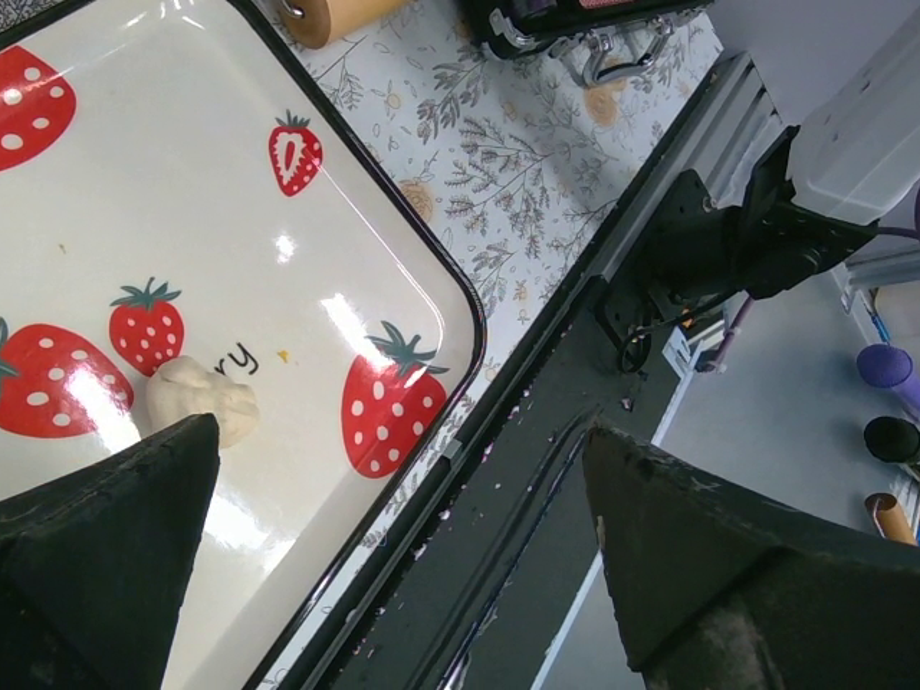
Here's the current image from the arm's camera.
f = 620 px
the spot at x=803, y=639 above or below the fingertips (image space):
Below
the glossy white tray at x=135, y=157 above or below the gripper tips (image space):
Above
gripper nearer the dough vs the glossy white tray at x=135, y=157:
The dough
